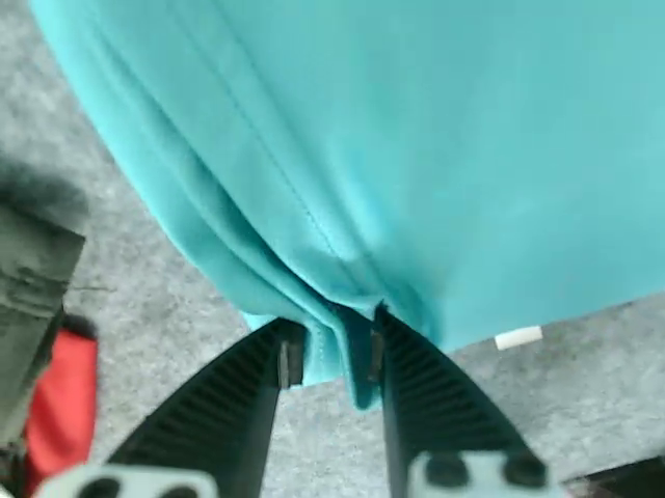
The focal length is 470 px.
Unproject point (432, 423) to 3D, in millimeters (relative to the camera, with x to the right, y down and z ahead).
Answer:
(20, 33, 89)

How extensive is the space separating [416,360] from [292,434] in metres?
0.09

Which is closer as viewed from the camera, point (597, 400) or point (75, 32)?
point (75, 32)

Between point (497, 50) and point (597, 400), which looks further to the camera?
point (597, 400)

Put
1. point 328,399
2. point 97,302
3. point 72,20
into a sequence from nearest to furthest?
point 72,20
point 97,302
point 328,399

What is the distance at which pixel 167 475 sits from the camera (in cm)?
7.5

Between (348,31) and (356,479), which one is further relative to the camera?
(356,479)

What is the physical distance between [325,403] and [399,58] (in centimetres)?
12.0

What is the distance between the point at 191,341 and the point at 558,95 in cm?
11.7

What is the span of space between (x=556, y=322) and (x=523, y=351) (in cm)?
1.8

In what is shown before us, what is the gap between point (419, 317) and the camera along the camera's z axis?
0.14 metres

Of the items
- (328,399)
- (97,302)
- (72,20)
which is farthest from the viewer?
(328,399)

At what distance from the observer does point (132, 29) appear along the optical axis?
90 millimetres

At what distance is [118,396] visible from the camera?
15.3 centimetres

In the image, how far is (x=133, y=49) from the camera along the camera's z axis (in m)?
0.09

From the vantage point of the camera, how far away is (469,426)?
87 mm

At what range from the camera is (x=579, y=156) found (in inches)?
4.74

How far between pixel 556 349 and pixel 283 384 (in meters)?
0.11

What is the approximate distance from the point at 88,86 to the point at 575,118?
110 millimetres

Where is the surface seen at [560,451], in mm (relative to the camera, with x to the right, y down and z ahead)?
(114, 99, 228)

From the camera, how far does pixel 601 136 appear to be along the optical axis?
0.12 metres

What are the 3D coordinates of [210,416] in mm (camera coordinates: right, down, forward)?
(-22, 33, 91)

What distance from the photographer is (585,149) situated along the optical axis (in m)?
0.12
